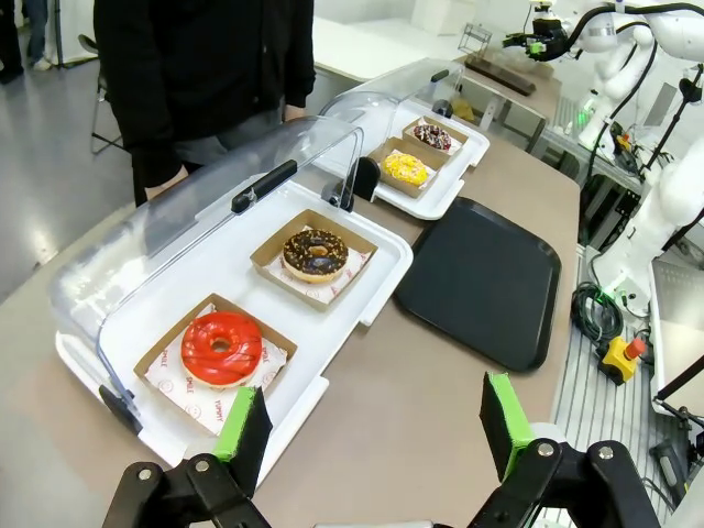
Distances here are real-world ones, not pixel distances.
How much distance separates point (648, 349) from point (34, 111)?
3.599 m

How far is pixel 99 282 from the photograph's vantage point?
0.963 feet

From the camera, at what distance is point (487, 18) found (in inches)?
88.10

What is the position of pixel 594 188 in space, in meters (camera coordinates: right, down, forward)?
(1.461, -0.489, 2.062)

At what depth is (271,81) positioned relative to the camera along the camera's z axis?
700 mm

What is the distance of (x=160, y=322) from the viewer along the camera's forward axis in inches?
18.36

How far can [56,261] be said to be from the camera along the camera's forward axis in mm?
494

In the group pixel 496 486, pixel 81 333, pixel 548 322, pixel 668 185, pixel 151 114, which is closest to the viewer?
pixel 81 333

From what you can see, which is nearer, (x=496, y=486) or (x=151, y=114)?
(x=496, y=486)

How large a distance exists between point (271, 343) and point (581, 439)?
24.29 inches

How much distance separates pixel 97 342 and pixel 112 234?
0.108 metres

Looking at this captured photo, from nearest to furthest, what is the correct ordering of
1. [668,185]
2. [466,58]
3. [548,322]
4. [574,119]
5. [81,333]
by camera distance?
[81,333], [548,322], [668,185], [466,58], [574,119]

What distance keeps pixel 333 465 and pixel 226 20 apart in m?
0.662

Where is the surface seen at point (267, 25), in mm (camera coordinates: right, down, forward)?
(-150, -435, 609)

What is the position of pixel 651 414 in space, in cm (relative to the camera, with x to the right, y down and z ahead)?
(70.4, 33.9, 70.3)

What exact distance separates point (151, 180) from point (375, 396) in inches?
20.45

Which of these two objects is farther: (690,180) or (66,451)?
(690,180)

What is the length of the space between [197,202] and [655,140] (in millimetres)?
2606

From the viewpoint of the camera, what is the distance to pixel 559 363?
0.565 meters

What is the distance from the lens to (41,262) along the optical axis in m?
1.351

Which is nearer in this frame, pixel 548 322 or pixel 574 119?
pixel 548 322

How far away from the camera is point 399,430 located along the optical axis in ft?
1.468

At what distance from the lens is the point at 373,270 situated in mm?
601
